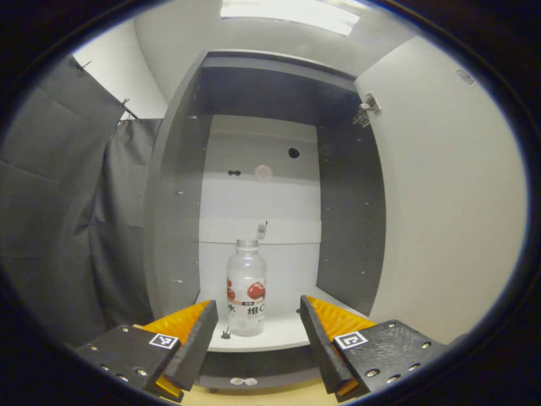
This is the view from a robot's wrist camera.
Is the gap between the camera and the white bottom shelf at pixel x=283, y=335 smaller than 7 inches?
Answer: Nope
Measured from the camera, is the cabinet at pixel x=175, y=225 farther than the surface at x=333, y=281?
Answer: Nope
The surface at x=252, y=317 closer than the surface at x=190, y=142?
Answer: Yep
